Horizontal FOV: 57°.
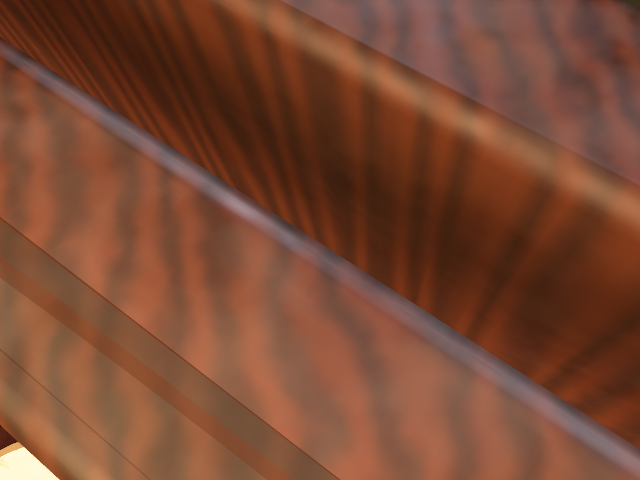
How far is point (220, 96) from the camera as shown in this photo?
50.4 cm

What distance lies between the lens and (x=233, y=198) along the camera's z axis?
300 millimetres

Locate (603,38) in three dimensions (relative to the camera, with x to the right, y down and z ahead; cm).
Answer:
(16.3, -11.6, 34.3)

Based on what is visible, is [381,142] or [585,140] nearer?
[585,140]

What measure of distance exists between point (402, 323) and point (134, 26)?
370 millimetres

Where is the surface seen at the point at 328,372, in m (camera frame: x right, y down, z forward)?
(0.004, 0.058, 0.260)

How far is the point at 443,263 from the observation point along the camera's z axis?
1.629ft

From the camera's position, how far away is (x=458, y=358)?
259 millimetres

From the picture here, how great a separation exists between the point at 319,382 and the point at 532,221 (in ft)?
0.587

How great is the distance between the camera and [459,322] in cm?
59.2

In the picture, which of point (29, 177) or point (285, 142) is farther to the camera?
point (285, 142)

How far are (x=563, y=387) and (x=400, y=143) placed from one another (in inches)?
12.57

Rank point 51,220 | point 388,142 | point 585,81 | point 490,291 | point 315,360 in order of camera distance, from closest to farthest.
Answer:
point 315,360 → point 51,220 → point 585,81 → point 388,142 → point 490,291

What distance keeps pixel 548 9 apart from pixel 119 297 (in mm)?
292

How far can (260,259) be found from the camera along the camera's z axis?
282 millimetres

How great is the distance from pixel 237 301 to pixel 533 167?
0.175 metres

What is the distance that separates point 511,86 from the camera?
1.098 feet

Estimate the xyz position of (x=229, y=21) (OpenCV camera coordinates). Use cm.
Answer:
(-6.0, -14.4, 39.2)

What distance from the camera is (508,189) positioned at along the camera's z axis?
0.347 m

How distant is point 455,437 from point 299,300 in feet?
0.292

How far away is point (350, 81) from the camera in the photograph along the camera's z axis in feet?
1.187

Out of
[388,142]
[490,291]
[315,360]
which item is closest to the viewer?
[315,360]

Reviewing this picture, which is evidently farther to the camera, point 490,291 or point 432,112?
point 490,291
